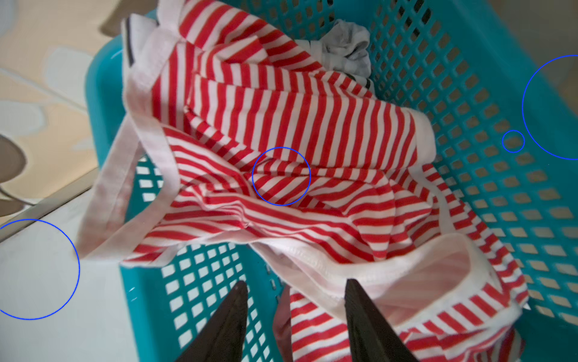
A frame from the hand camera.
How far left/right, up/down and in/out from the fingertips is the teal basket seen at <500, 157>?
0.129 meters right, 0.041 meters up, 0.054 meters forward.
